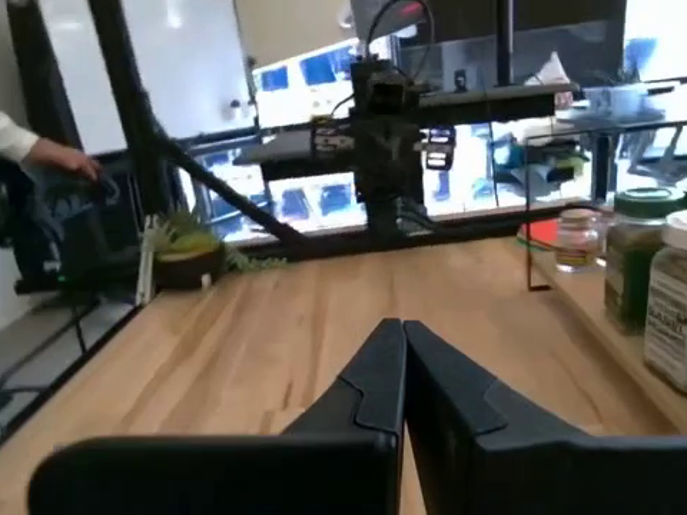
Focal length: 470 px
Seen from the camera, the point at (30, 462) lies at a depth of thirty-eight centimetres.
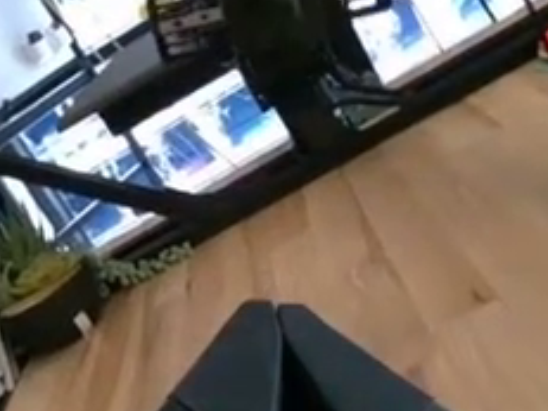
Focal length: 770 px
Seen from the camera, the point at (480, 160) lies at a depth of sixty-one centimetres.
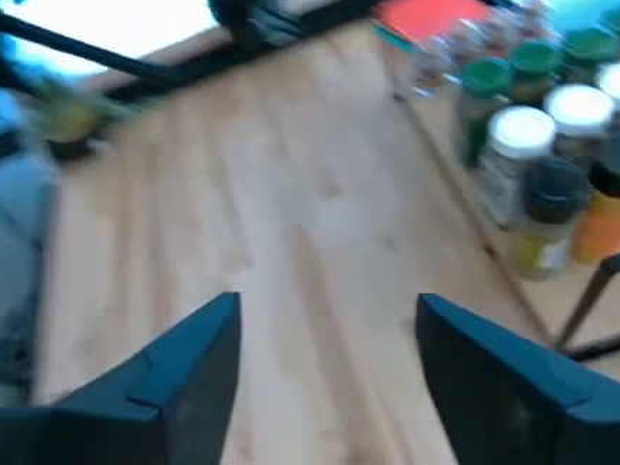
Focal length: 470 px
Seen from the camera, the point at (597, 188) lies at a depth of thirty-four centimetres.
